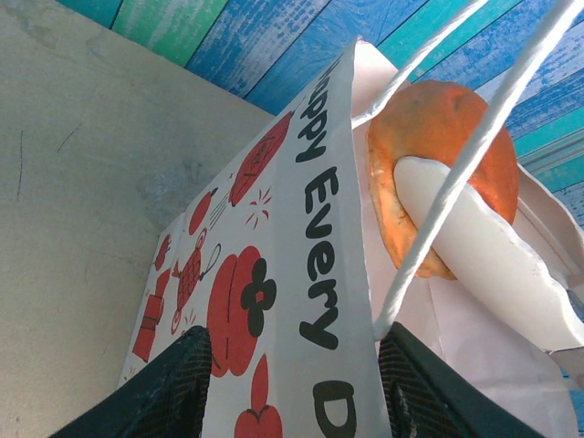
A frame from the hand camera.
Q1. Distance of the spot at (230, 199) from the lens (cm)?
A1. 20.1 cm.

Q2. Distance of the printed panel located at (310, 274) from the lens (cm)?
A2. 11.6 cm.

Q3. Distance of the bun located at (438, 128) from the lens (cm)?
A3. 14.5 cm.

